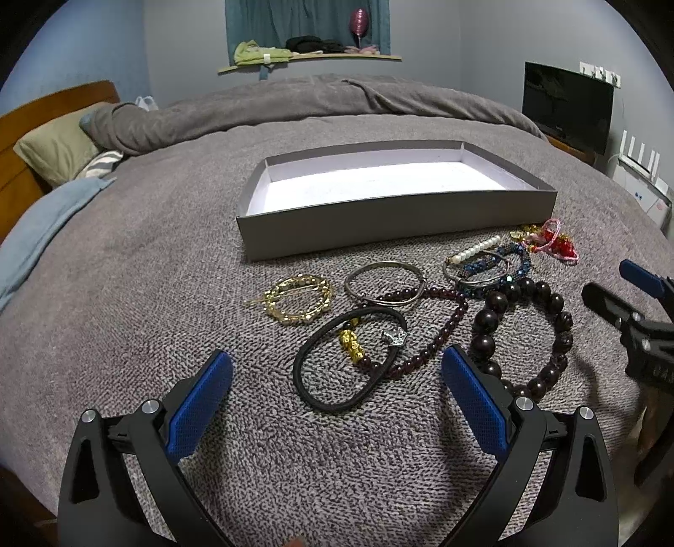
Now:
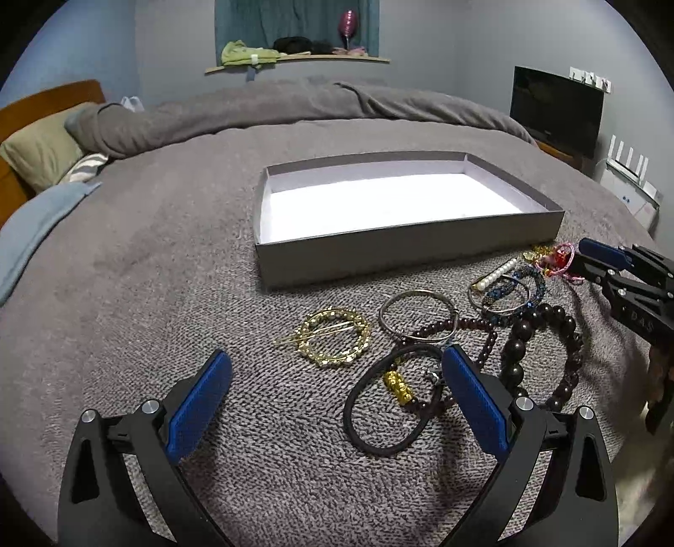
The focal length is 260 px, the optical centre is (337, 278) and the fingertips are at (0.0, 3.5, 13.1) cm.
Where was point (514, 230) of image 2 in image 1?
[501, 209]
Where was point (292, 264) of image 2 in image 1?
[270, 236]
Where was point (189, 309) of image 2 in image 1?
[179, 276]
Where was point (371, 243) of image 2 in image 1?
[348, 217]
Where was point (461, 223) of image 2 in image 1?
[440, 197]
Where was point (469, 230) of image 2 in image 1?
[450, 205]
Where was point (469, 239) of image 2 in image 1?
[452, 216]
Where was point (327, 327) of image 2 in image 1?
[295, 291]
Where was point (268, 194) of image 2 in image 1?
[266, 182]
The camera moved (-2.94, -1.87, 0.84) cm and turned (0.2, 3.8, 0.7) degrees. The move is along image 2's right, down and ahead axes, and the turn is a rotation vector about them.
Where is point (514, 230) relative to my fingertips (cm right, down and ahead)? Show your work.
Match in image 1: (501, 209)
Lens distortion: too large to triangulate
Estimated depth: about 17.9 cm
Right of the camera: about 15.0 cm
Down from the camera: about -4.0 cm
From the fingertips = (right, down, depth) - fingertips = (15.0, -4.0, 17.9) - (0.0, 3.5, 13.1) = (15.0, -7.5, 4.8) cm
Between the fingers? no
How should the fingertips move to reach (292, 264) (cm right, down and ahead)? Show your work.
Match in image 1: (270, 236)
Lens distortion: small
Corrected for the turn = (270, 236) rotated by (-0.2, -3.8, -0.7) degrees = (251, 237)
Parallax in x = 251 - 292 = -41 px
Pixels from centre = 251 - 337 = -86 px
Depth = (focal length * move right - pixels from centre * move ahead) / parallax = (260 * (-2.94) - (-86) * 0.84) / (-41) = (-764.4 - (-72.24)) / (-41) = -692.16 / (-41) = 16.9 cm
Right of the camera = (x - centre x) * depth / focal length = (292 - 337) * 16.9 / 260 = -2.9 cm
Down from the camera = (y - centre y) * depth / focal length = (264 - 278) * 16.9 / 260 = -0.9 cm
From the fingertips = (right, down, depth) - fingertips = (-2.9, -0.9, 16.9) - (0.0, 3.5, 13.1) = (-2.9, -4.4, 3.8) cm
Between the fingers? no
